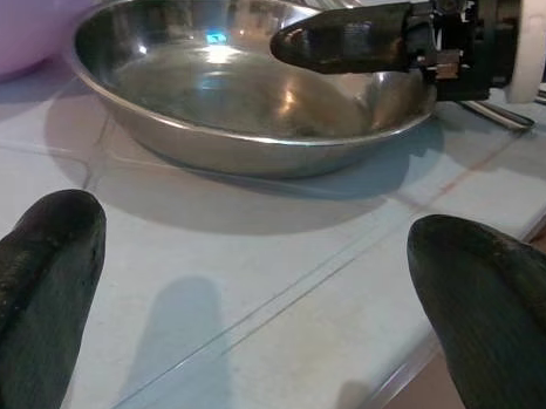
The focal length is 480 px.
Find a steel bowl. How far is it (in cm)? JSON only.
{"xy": [181, 65], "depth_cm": 25.1}
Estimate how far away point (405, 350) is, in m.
0.136
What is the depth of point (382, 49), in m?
0.213
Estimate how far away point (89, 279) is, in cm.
9.2
